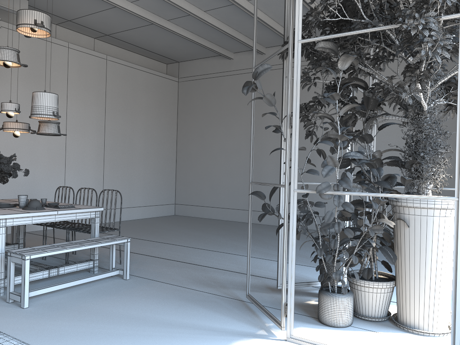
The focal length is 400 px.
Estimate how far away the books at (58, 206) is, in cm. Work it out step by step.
Edge pixels: (45, 206), (75, 206)
Real size: about 34.8 cm
Size in the image = 75 - 45 = 30 px
Distance = focal length * real size / size in the image = 400 * 34.8 / 30 = 464.0 cm
